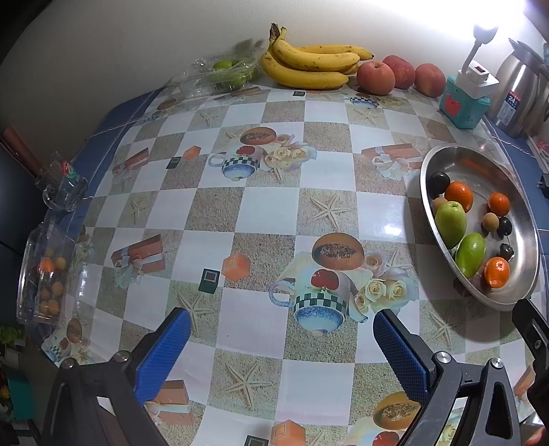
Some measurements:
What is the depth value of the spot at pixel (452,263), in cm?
about 15.9 cm
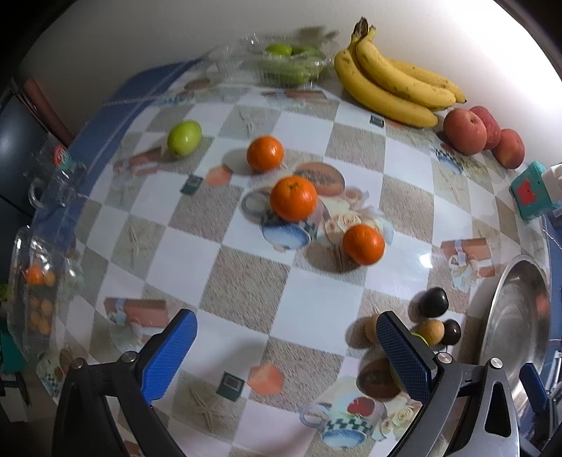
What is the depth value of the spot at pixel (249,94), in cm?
about 25.1 cm
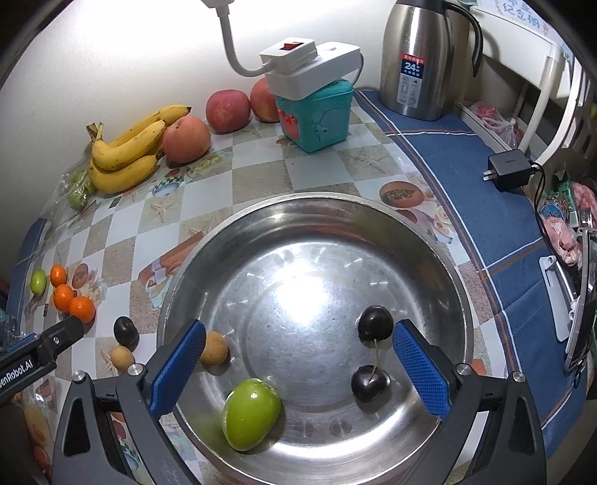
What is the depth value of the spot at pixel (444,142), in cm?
about 26.6 cm
